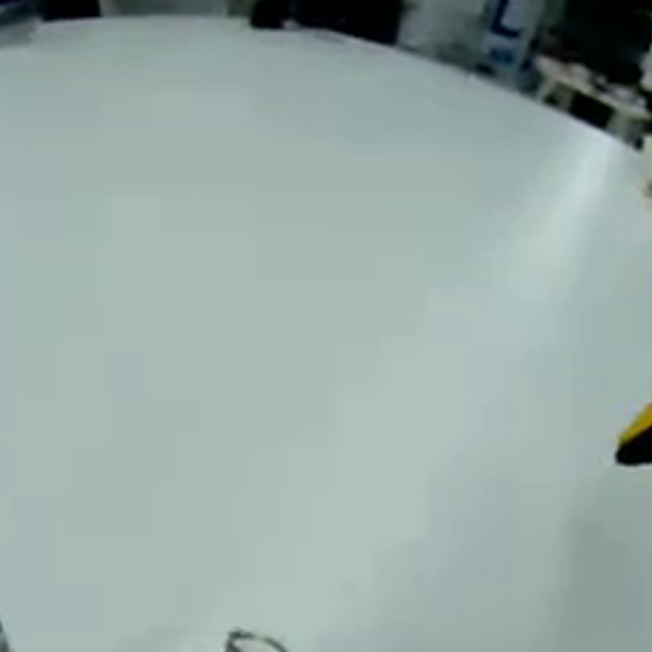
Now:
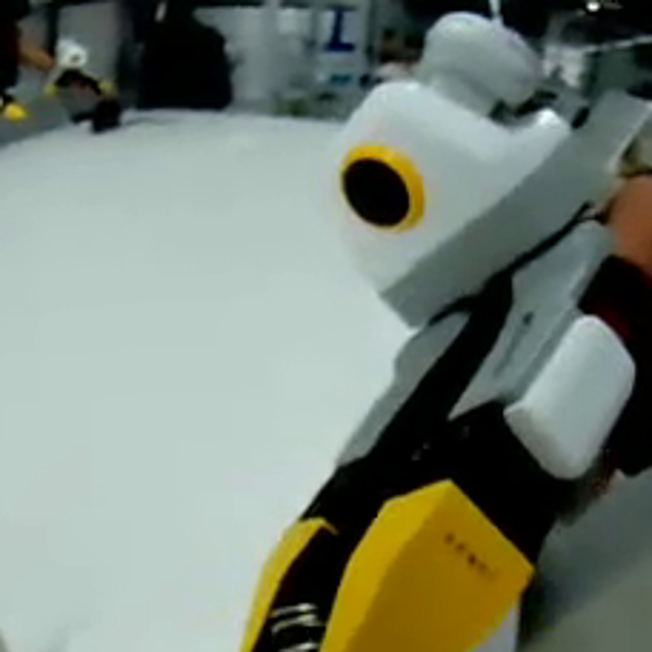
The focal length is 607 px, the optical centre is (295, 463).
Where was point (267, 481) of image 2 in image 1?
[494, 465]
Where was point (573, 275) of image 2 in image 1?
moved
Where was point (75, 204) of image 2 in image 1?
[230, 76]
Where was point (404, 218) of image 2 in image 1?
moved
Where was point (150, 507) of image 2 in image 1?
[320, 458]
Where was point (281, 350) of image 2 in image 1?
[493, 290]
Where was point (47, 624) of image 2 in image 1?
[114, 630]
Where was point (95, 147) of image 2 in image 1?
[253, 38]
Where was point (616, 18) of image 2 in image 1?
out of view
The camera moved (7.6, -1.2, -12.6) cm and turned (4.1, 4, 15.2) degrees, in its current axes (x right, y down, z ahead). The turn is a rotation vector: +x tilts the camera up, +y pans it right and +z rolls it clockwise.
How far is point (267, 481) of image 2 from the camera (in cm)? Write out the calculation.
Same point in image 1: (494, 465)
Lens distortion: too large to triangulate
Depth ~ 35.4 cm
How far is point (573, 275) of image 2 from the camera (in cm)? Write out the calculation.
Same point in image 1: it moved, so can't triangulate
Depth ~ 12.9 cm
